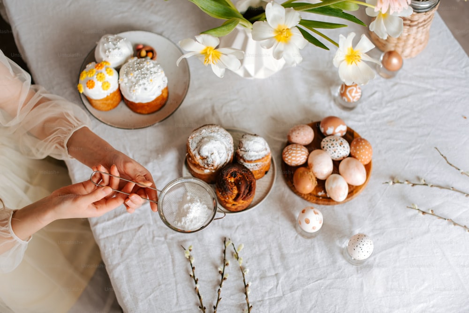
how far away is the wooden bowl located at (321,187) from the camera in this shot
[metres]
0.878
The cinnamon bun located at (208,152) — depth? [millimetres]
824
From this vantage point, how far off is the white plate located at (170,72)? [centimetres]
93.6
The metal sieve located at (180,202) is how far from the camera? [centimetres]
80.8
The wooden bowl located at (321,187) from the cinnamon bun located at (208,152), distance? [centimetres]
20.3
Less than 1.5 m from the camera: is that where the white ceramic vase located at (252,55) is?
Yes.
